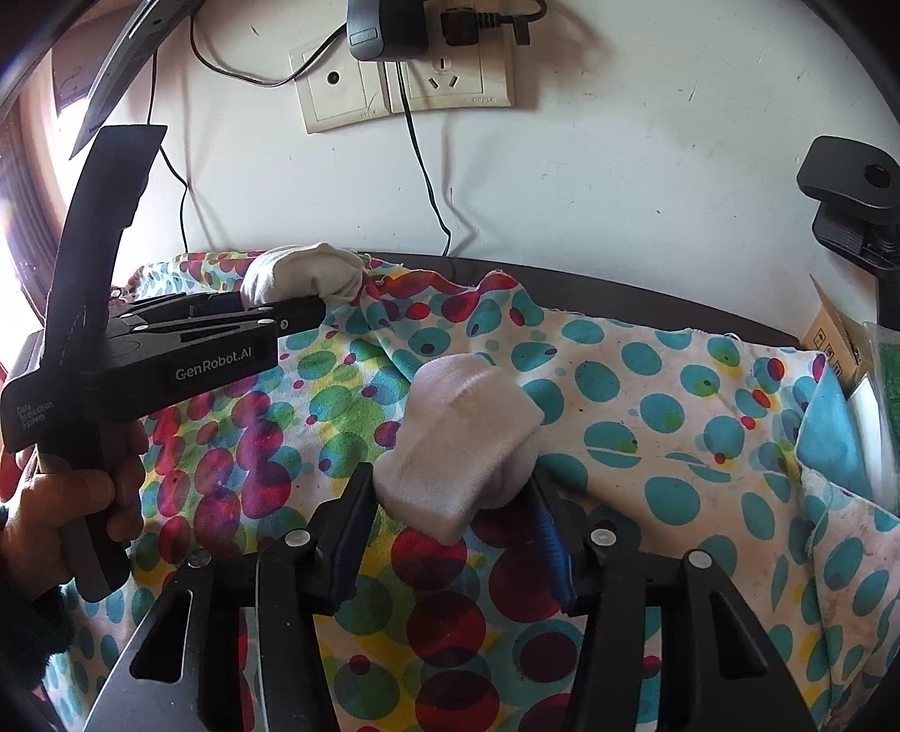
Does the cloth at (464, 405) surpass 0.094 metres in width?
No
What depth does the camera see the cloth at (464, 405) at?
Approx. 9.9 centimetres
